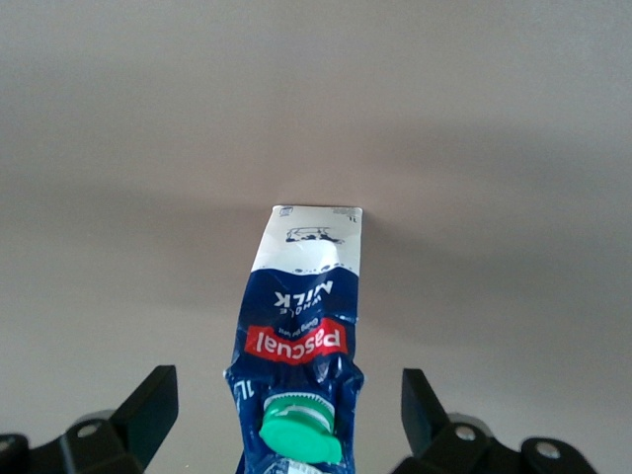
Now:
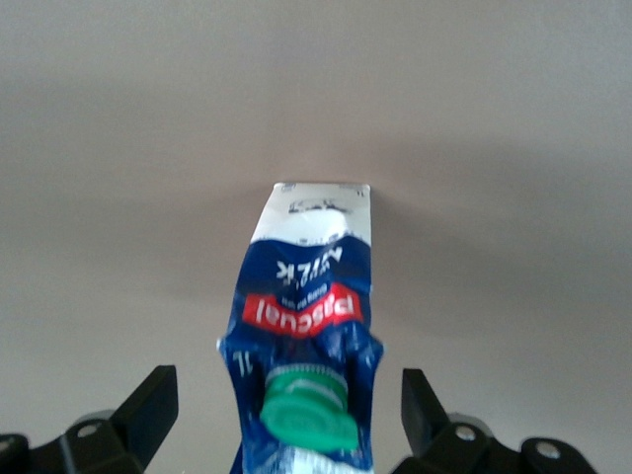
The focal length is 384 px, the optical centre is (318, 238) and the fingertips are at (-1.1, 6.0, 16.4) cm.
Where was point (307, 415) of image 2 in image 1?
[299, 435]
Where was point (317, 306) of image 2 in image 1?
[309, 337]
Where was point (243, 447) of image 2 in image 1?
[245, 458]
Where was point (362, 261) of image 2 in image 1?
[350, 293]
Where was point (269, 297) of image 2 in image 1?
[267, 329]
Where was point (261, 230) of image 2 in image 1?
[261, 258]
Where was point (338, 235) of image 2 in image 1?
[329, 266]
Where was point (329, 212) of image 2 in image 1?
[322, 242]
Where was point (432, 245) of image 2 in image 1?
[419, 262]
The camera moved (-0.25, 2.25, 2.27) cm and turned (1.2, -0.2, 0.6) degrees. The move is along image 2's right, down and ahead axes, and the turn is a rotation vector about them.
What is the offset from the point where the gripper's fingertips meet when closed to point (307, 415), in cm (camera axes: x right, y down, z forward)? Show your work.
In image 1: (299, 435)
Lens distortion: small
Corrected for the turn = (299, 435) rotated by (-1.2, 0.2, -0.6) degrees = (302, 445)
Shift in y = 445 - 415 = 30 px
Pixels from centre = 445 - 238 = 207 px
Depth = (focal length · move down - pixels from centre · move ahead) / shift = (384 · 2.25 - 207 · 2.27) / 30 = (864 - 469.89) / 30 = 394.11 / 30 = 13.1 cm
Right of the camera = (x - centre x) · depth / focal length = (307 - 318) · 13.1 / 384 = -0.4 cm
Down from the camera = (y - centre y) · depth / focal length = (415 - 238) · 13.1 / 384 = 6.0 cm
From the fingertips = (right, down, depth) - fingertips = (-0.4, 6.0, 13.1) - (-1.1, 6.0, 16.4) = (0.7, 0.0, -3.3) cm
Between the fingers? maybe
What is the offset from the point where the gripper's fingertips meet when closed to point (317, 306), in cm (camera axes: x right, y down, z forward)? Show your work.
In image 1: (309, 337)
Lens distortion: small
Corrected for the turn = (309, 337) rotated by (-1.2, 0.2, -0.6) degrees = (311, 346)
Shift in y = 346 - 306 = 40 px
Pixels from centre = 346 - 238 = 108 px
Depth = (focal length · move down - pixels from centre · move ahead) / shift = (384 · 2.25 - 108 · 2.27) / 40 = (864 - 245.16) / 40 = 618.84 / 40 = 15.5 cm
Right of the camera = (x - centre x) · depth / focal length = (317 - 318) · 15.5 / 384 = 0.0 cm
Down from the camera = (y - centre y) · depth / focal length = (306 - 238) · 15.5 / 384 = 2.7 cm
From the fingertips = (right, down, depth) - fingertips = (0.0, 2.7, 15.5) - (-1.1, 6.0, 16.4) = (1.1, -3.3, -0.9) cm
Between the fingers? no
